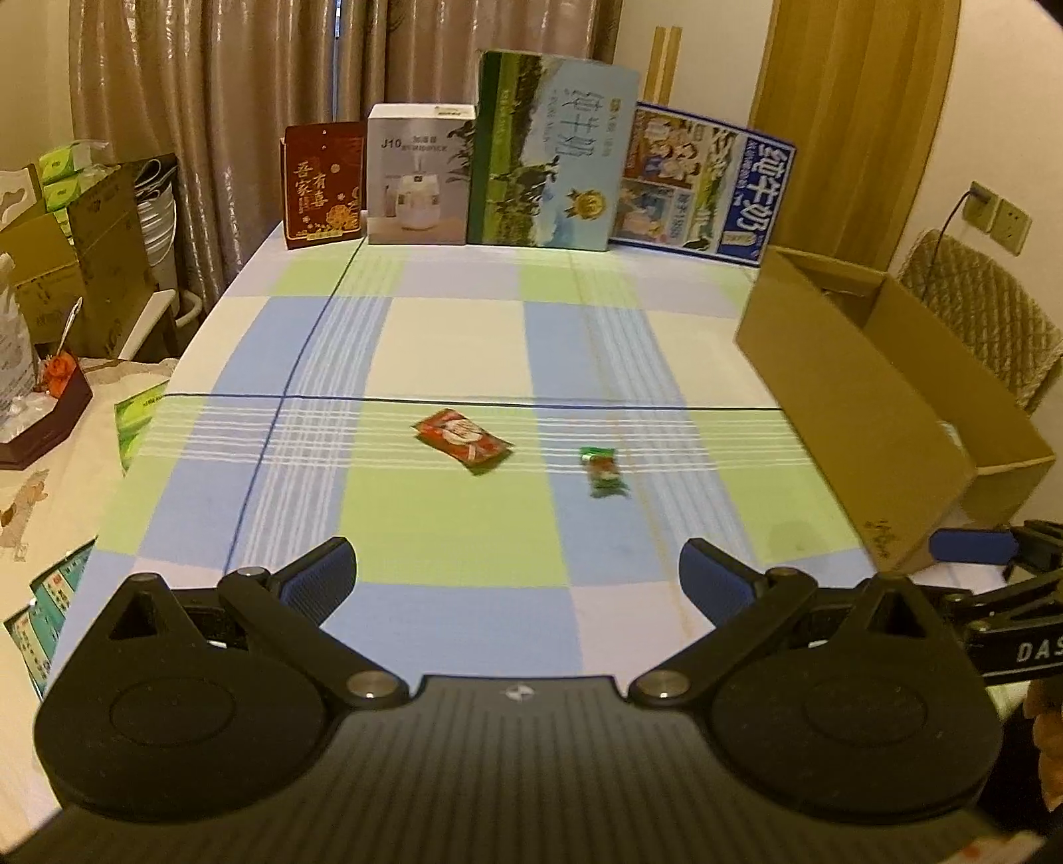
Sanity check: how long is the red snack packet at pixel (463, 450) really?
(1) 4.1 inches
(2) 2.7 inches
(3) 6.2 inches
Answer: (2) 2.7 inches
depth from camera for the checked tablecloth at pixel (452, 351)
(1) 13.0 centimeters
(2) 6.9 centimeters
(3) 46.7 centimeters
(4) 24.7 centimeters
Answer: (3) 46.7 centimeters
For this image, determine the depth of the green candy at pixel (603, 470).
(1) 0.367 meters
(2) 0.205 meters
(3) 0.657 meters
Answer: (1) 0.367 meters
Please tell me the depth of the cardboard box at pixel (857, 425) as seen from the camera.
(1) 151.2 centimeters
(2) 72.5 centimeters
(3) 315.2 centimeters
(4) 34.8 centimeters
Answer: (4) 34.8 centimeters
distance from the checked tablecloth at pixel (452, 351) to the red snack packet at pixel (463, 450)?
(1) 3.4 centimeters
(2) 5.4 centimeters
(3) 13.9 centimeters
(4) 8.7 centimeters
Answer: (3) 13.9 centimeters
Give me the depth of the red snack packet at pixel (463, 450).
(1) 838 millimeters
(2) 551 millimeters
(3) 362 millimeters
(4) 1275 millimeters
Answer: (3) 362 millimeters
